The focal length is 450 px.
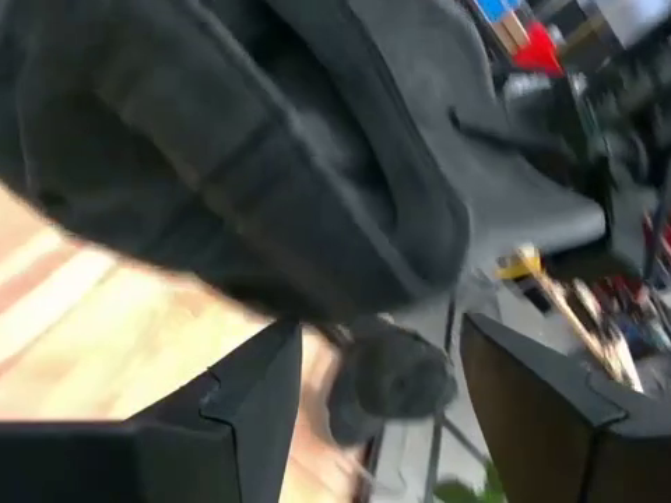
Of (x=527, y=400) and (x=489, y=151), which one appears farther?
(x=489, y=151)

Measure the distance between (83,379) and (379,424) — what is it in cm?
43.2

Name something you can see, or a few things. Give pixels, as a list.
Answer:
- hat (207, 154)

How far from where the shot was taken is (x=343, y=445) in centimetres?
73.4

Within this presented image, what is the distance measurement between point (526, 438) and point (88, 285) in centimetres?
60.1

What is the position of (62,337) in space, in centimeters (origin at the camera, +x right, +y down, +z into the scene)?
(-31.5, 9.9, 51.3)

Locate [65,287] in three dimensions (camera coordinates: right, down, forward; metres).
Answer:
(-0.329, 0.043, 0.544)

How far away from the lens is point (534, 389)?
0.234 ft

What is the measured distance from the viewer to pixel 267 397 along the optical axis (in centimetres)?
7.4

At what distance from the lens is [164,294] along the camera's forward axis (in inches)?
25.30

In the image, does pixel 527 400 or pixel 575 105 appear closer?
pixel 527 400

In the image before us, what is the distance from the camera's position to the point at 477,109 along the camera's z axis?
0.817ft

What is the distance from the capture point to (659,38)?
0.242m

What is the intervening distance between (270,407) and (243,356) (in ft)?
0.033

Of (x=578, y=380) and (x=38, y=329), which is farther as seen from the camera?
(x=38, y=329)

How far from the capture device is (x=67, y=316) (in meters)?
0.531

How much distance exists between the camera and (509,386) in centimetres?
8.0

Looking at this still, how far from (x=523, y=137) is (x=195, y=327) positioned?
530mm
